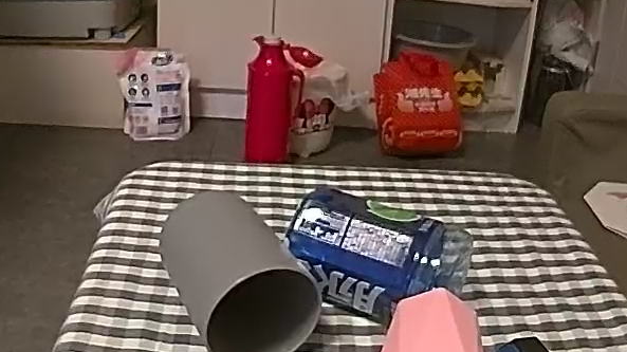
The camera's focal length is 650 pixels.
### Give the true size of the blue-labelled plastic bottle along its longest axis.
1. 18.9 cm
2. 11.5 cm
2. 11.5 cm

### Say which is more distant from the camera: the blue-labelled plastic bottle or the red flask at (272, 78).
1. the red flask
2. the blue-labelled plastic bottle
1. the red flask

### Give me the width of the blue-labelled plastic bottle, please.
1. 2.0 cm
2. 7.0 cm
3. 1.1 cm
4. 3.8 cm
2. 7.0 cm

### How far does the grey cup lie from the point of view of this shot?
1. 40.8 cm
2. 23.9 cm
1. 40.8 cm

